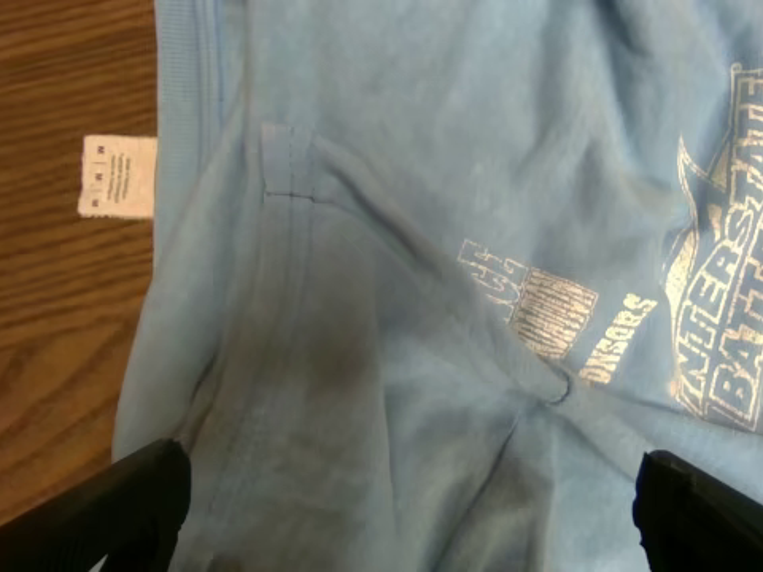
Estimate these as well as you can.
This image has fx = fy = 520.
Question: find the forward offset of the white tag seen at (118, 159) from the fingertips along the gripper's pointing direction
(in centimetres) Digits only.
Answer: 9.5

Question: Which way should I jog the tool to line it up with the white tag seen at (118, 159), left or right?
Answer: left

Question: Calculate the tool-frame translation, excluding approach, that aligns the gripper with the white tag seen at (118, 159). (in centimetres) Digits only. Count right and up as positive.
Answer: (-9.6, 3.6)

